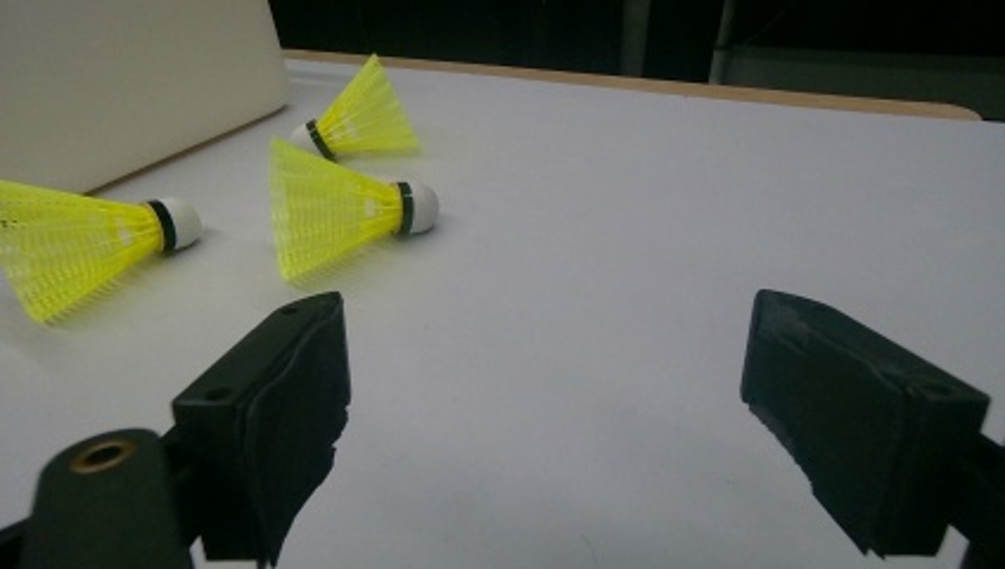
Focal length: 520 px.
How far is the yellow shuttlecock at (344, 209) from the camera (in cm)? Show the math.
Physical size ≈ 7.6 cm
Edges: (273, 209), (437, 209)
Apparent size = 437 - 273 = 164 px
Distance = focal length × physical size / apparent size = 520 × 7.6 / 164 = 24.1 cm
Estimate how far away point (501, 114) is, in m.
0.402
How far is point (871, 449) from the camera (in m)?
0.070
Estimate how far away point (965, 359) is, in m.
0.185
